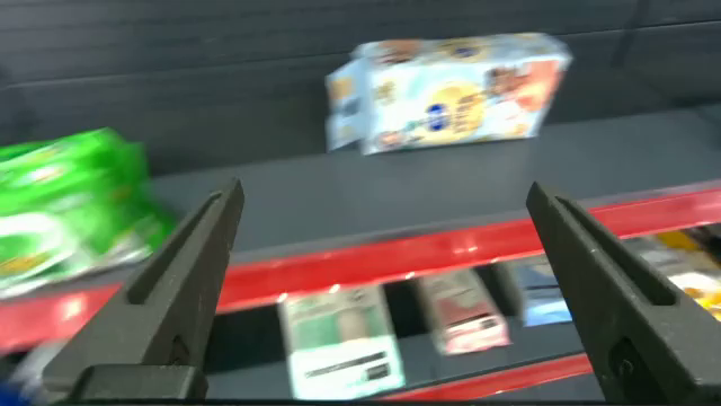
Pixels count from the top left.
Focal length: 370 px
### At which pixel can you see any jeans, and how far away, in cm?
I'd need a view that shows the jeans, and this one doesn't.

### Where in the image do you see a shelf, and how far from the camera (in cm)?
(338, 192), 40.8 centimetres

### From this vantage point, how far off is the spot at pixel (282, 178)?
Close to 43.2 centimetres.

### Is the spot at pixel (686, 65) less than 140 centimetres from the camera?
yes

